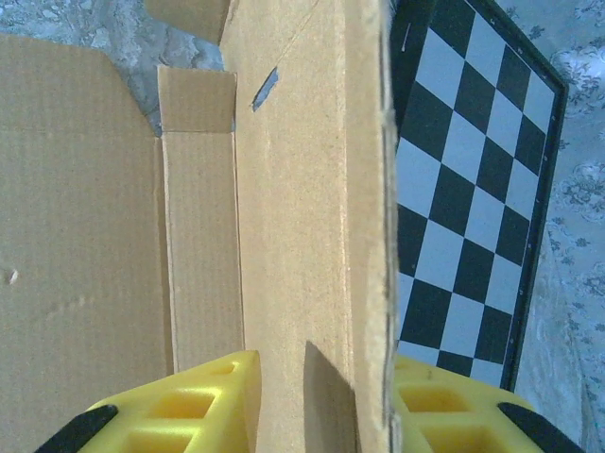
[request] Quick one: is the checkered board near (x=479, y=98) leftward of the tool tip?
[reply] no
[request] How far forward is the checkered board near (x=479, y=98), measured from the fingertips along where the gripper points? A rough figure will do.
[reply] approximately 21 centimetres
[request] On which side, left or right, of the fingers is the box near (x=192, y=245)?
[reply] left
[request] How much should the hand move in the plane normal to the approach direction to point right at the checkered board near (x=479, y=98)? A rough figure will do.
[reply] right 13 centimetres, then up 4 centimetres
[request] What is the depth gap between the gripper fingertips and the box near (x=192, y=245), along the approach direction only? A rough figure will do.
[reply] approximately 9 centimetres
